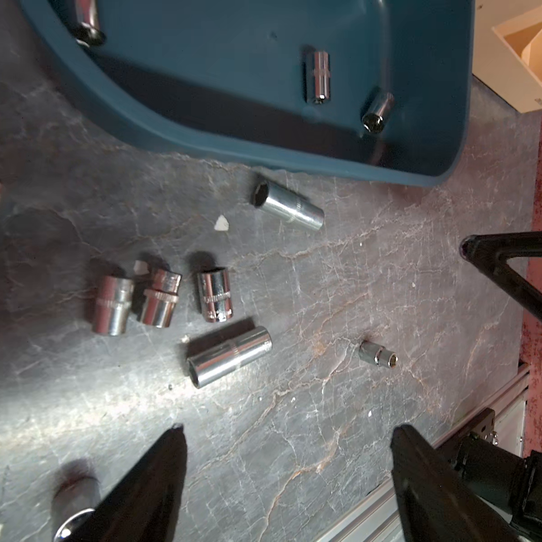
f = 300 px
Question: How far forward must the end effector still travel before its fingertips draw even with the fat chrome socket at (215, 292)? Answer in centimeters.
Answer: 8

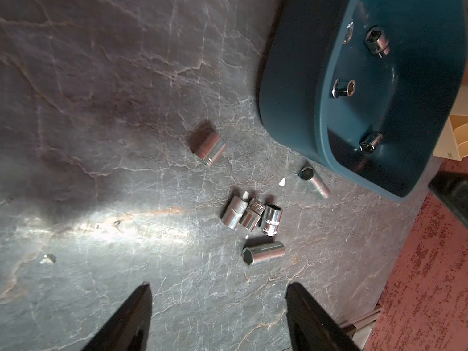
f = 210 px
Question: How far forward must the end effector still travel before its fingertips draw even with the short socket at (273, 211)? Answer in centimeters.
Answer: 10

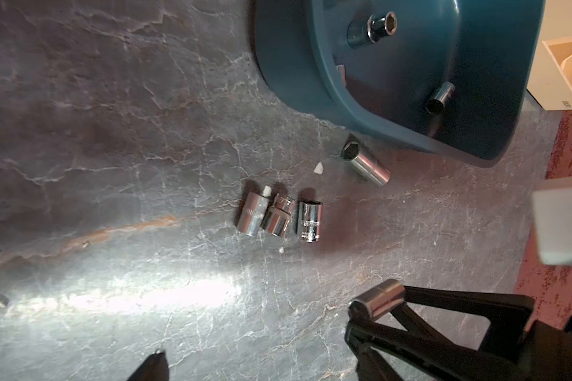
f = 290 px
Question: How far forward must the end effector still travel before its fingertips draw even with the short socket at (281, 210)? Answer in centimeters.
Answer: 10

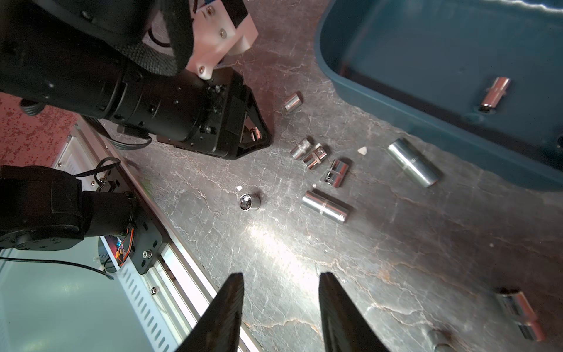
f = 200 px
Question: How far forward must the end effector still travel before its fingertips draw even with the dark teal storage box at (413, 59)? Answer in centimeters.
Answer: 17

